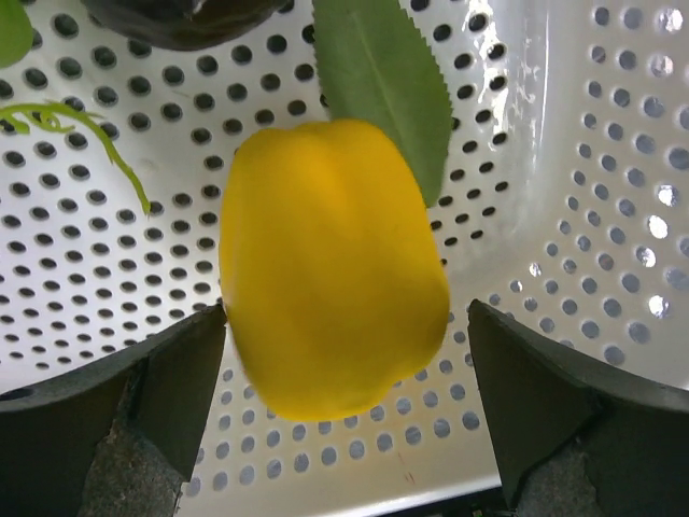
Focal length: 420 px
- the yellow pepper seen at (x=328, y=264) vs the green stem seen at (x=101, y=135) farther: the green stem
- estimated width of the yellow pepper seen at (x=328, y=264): 7 centimetres
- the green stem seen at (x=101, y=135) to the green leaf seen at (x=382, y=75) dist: 10 centimetres
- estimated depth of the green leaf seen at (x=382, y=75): 14 centimetres
